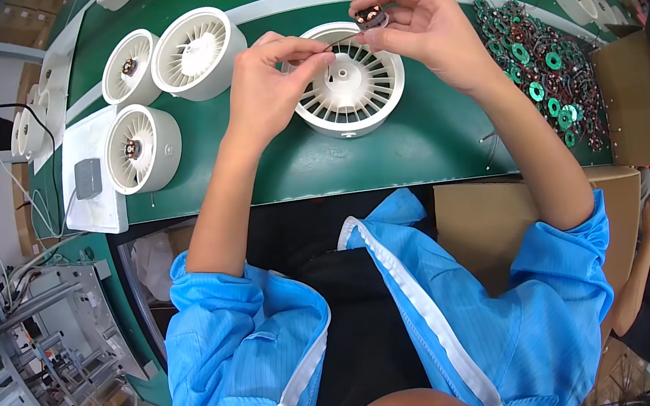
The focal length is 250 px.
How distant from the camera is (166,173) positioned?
0.335 meters

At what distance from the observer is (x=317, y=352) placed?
0.216 m

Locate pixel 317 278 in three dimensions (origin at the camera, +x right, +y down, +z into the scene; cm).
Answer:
(-1.1, 11.4, 37.1)

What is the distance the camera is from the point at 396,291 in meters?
0.228

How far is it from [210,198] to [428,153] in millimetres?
288

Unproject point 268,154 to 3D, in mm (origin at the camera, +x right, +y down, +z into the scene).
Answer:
(-81, -70, 351)

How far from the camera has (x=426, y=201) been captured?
18.38 inches

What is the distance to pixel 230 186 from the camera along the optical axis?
0.839ft

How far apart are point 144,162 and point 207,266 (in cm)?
19.7

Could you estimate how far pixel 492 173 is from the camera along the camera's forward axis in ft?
1.038

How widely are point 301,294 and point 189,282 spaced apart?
158mm

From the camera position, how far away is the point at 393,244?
1.050 feet

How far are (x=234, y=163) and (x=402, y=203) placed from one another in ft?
1.037

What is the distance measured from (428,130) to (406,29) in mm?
159

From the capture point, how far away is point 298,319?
28.6 cm

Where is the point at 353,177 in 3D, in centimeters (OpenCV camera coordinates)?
(3.7, -3.4, 33.3)

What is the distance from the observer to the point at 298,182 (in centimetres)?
34.4
